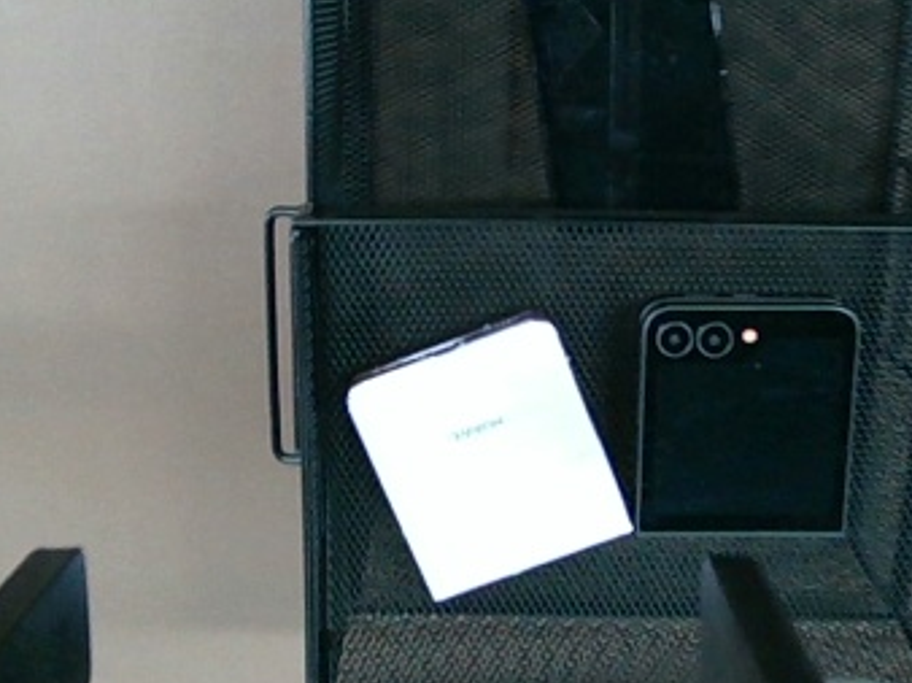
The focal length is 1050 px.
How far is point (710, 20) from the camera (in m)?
0.38
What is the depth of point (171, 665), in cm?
52.3
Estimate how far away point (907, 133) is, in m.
0.46
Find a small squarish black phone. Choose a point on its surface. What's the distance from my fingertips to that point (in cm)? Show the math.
Where the fingertips would meet: pixel (404, 581), depth: about 16.4 cm
Small squarish black phone: pixel (746, 379), depth: about 34.5 cm
Ahead = object depth - fingertip depth = 34.5 - 16.4 = 18.1 cm
Right of the fingertips: about 10.1 cm
Down from the fingertips: about -0.1 cm
Straight-line distance = sqrt(ahead^2 + right^2 + down^2) = sqrt(18.1^2 + 10.1^2 + (-0.1)^2) = 20.7 cm
